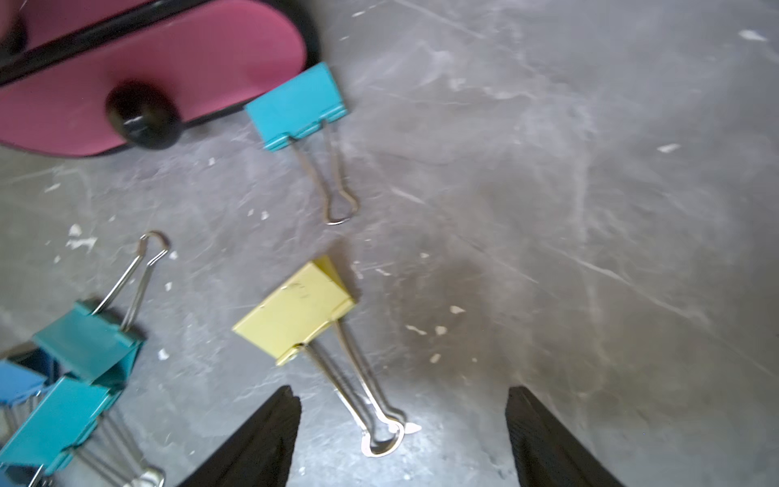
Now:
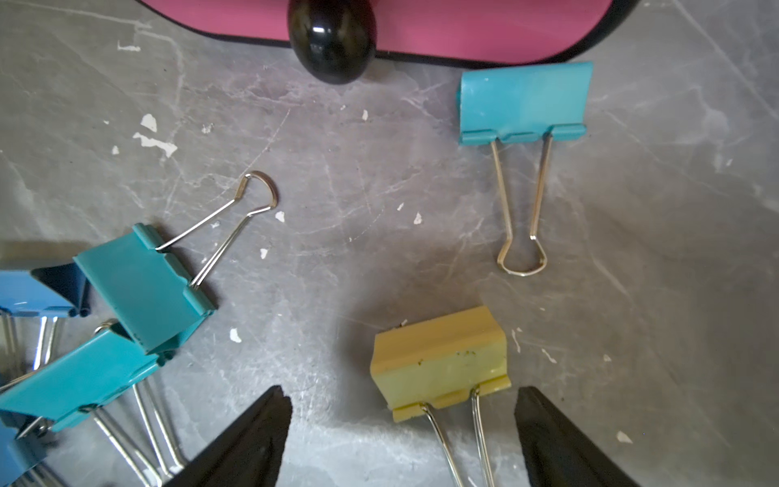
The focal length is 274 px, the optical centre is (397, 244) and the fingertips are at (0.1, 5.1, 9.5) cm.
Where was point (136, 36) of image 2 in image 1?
[55, 178]
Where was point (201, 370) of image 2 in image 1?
[145, 391]
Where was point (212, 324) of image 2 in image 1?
[146, 353]
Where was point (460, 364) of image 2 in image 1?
[297, 297]
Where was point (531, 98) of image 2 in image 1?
[296, 102]
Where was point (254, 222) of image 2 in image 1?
[157, 267]
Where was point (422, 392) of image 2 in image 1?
[291, 336]
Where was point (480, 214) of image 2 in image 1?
[305, 192]
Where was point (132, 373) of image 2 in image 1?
[93, 410]
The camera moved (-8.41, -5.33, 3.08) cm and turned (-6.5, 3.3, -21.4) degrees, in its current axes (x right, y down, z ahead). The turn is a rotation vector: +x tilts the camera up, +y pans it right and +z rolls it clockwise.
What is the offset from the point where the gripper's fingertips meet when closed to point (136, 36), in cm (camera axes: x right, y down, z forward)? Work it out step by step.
Same point in image 1: (55, 178)
Lens distortion: small
Corrected for the turn = (55, 178) rotated by (6.5, -3.3, 21.4) degrees = (49, -6)
Shift in x = 49 - 136 = -87 px
Pixels from centre = 49 - 397 = -348 px
Depth = (focal length * move right - pixels from centre * move ahead) / shift = (274 * (-8.41) - (-348) * 3.08) / (-87) = (-2304.34 - (-1071.84)) / (-87) = -1232.5 / (-87) = 14.2 cm
Right of the camera ≈ -13.6 cm
Down from the camera ≈ -10.1 cm
From the fingertips = (right, down, depth) - fingertips = (-13.6, -10.1, 14.2) - (0.1, 5.1, 9.5) = (-13.7, -15.2, 4.7) cm
Would the fingertips close on that exact spot? no
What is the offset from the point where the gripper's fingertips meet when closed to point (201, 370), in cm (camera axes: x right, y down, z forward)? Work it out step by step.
Same point in image 1: (145, 391)
Lens distortion: small
Corrected for the turn = (145, 391) rotated by (6.5, -3.3, 21.4) degrees = (91, 256)
Shift in y = 256 - 370 = -114 px
Pixels from centre = 256 - 244 = 12 px
Depth = (focal length * move down - pixels from centre * move ahead) / shift = (274 * (-5.33) - 12 * 3.08) / (-114) = (-1460.42 - 36.96) / (-114) = -1497.38 / (-114) = 13.1 cm
Right of the camera ≈ -9.4 cm
Down from the camera ≈ 5.7 cm
From the fingertips = (right, down, depth) - fingertips = (-9.4, 5.7, 13.1) - (0.1, 5.1, 9.5) = (-9.5, 0.6, 3.6) cm
Would the fingertips close on that exact spot? no
